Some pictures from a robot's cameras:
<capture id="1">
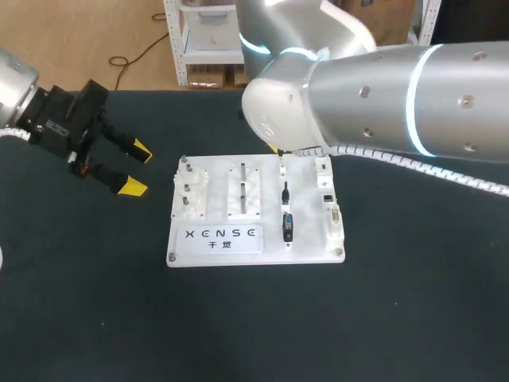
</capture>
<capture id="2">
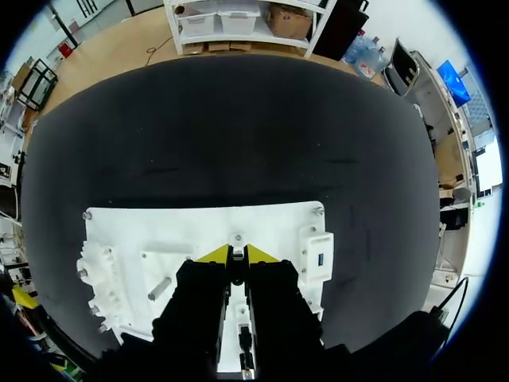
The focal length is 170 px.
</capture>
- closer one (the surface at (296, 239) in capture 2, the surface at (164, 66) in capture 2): surface at (296, 239) in capture 2
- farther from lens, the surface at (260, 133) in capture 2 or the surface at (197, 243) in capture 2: surface at (260, 133) in capture 2
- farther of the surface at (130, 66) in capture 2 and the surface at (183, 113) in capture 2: surface at (130, 66) in capture 2
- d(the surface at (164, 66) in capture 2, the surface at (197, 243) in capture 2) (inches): 10
